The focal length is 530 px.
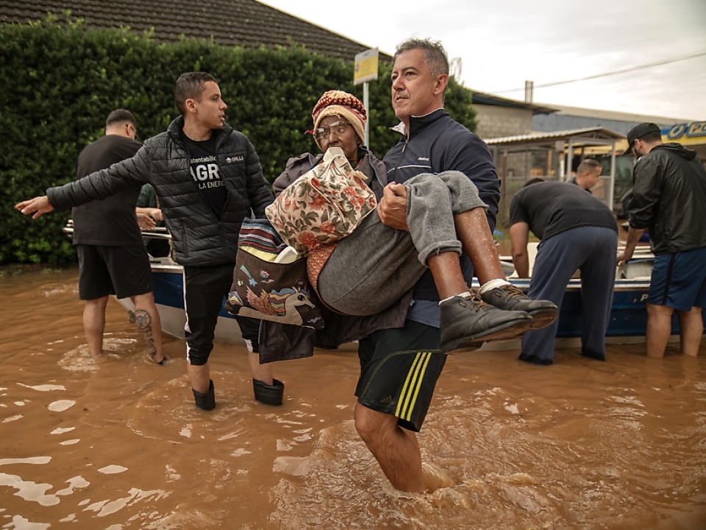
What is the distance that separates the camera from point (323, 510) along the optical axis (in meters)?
2.63

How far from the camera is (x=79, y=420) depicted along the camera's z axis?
3.61 metres

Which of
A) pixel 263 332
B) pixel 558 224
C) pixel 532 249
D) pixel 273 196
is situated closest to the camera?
pixel 263 332

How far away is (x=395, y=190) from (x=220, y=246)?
6.25 ft

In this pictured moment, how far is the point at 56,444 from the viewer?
3262 millimetres

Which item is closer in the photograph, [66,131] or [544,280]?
[544,280]

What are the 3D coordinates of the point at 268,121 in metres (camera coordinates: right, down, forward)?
(-1.57, -2.66, 9.80)

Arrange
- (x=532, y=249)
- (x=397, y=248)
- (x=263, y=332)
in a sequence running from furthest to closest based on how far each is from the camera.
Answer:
1. (x=532, y=249)
2. (x=263, y=332)
3. (x=397, y=248)

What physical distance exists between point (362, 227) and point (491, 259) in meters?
0.54

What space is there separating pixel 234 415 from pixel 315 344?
1.41 metres

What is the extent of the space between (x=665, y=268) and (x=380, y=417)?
404cm

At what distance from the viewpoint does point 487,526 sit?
2.48 metres

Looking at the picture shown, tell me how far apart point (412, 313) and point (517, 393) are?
2.34 m

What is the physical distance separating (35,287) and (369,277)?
24.0 ft

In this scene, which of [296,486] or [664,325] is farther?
[664,325]

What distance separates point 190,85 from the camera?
3529 mm

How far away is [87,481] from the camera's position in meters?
2.87

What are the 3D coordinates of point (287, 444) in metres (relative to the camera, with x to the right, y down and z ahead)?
(-0.42, 1.13, 3.36)

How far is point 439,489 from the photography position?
2697mm

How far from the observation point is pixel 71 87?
28.3 ft

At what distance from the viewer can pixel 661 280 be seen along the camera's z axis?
16.8 feet

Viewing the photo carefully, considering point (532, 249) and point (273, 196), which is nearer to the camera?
point (273, 196)

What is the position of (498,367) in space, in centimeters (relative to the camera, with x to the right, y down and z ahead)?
(135, 95, 492)
